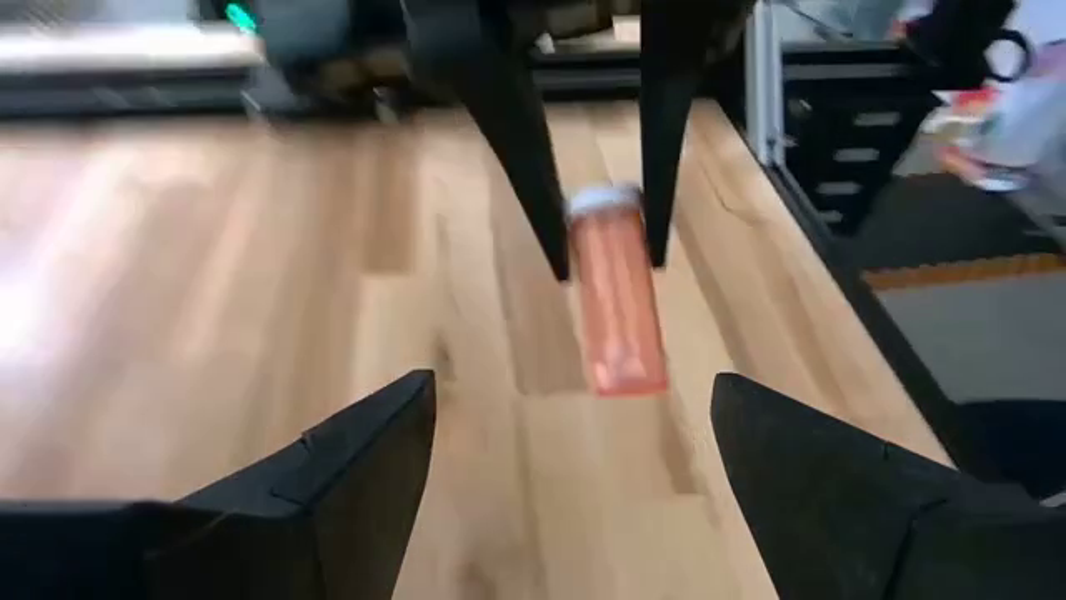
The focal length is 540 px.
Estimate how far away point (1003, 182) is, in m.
1.840
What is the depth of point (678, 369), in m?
0.315
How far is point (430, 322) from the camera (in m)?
0.333
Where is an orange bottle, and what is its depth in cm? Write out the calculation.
Pixel: (623, 335)
Opposite edges: (582, 296), (652, 285)
Apparent span = sqrt((652 - 582)**2 + (296 - 285)**2) = 71 px
Real span ~ 2.3 cm
Depth = focal length * real span / apparent span = 540 * 2.3 / 71 = 17.5 cm
